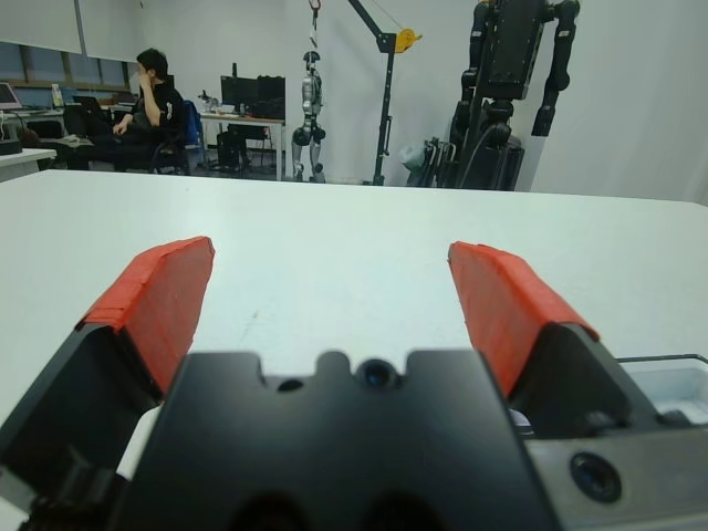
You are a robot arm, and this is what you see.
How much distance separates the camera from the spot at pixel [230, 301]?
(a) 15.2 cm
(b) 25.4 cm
b
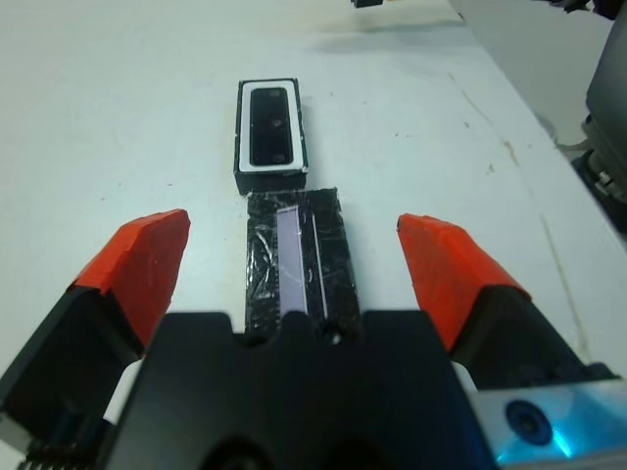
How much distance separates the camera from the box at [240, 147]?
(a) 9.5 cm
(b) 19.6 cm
b
